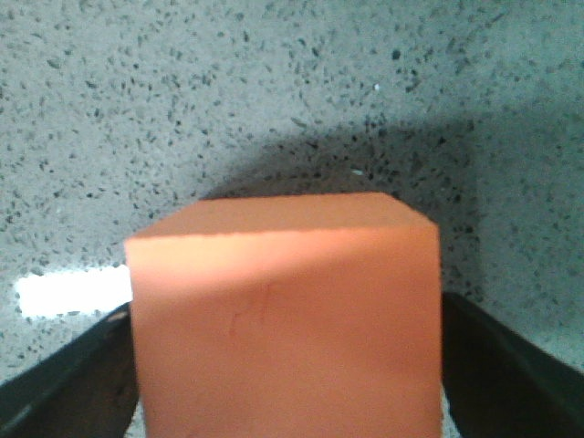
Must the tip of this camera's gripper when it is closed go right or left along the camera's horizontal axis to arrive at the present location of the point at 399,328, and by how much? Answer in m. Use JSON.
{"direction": "right", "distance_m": 0.018}

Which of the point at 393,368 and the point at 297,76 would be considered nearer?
the point at 393,368

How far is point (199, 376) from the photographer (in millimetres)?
90

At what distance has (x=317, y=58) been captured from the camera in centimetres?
13.9

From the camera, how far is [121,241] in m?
0.148

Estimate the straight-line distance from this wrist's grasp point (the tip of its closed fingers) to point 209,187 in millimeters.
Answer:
56

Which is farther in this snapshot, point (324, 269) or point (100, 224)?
point (100, 224)

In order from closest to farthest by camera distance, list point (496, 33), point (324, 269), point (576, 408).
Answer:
point (576, 408)
point (324, 269)
point (496, 33)

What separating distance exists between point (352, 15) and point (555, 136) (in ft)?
0.241

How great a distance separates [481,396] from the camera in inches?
3.64

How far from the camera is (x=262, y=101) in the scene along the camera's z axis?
142 millimetres

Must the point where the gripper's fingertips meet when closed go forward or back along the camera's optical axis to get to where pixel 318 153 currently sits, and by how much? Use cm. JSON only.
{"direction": "forward", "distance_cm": 2.7}

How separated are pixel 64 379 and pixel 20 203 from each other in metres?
0.090

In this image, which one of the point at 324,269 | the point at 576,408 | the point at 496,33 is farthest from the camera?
the point at 496,33

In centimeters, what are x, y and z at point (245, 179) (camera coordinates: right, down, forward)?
(-1.4, -0.9, 14.5)

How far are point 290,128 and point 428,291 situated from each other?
7.4 centimetres

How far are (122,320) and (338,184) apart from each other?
7.6cm

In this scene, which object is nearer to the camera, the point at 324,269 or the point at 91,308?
the point at 324,269

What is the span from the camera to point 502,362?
0.084 metres

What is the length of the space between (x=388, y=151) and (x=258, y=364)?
8.2cm

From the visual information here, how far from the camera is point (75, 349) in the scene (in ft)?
0.288

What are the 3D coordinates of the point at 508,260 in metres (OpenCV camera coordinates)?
(0.071, 0.017, 0.147)

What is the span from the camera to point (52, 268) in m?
0.150

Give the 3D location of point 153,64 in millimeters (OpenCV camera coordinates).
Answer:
(-42, -45, 141)

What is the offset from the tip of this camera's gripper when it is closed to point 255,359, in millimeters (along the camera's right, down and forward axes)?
(-10, -2, -27)

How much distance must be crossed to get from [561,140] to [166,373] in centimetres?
13.3

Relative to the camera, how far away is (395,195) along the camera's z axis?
14.5 centimetres
